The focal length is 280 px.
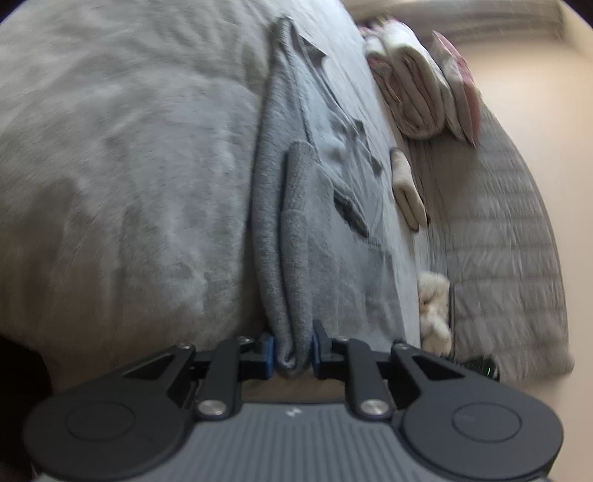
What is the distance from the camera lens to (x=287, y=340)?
13.2 centimetres

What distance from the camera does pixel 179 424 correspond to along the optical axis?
0.173 feet

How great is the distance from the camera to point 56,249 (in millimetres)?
70

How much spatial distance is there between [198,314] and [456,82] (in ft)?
4.37

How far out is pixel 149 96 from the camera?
10.8 cm

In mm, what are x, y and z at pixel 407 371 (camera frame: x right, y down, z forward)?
(36, 34, 77)

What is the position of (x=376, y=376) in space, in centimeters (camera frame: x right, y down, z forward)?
(2.5, 3.4, 7.5)

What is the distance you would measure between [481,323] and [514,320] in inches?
5.76

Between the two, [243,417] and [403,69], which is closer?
[243,417]

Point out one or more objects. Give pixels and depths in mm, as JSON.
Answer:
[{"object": "bed", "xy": [111, 167], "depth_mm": 91}]

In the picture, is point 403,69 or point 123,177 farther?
point 403,69

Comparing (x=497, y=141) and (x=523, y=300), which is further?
(x=497, y=141)

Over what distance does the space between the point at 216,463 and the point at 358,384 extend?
0.04 metres

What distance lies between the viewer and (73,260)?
0.08m

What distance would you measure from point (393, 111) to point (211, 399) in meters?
1.31

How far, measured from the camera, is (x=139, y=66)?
0.10 m

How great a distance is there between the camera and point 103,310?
0.09 m

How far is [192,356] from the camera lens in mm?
86
